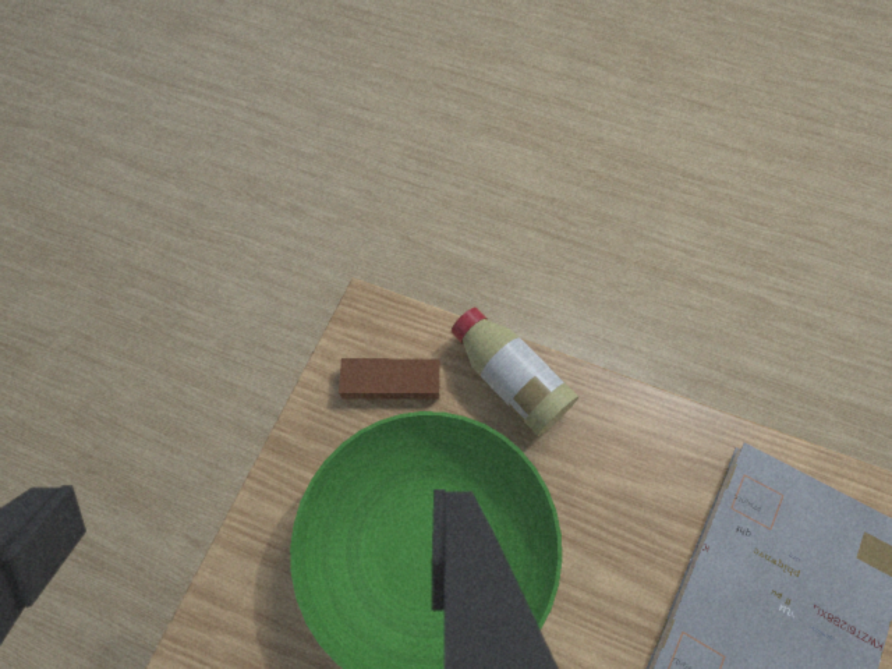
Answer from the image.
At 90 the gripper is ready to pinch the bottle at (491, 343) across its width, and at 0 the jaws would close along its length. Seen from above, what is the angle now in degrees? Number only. 48
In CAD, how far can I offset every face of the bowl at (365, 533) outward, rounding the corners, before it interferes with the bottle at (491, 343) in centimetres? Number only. 3.0
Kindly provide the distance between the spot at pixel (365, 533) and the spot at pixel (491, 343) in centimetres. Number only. 17.3
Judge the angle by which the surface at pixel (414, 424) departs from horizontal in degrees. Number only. 64
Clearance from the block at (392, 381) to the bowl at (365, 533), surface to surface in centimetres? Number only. 3.4
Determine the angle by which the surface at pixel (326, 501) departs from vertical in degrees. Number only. 38
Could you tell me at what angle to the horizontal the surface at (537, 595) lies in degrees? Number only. 58
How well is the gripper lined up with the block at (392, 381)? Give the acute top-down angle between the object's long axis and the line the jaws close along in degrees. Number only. 0
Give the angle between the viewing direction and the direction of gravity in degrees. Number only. 24
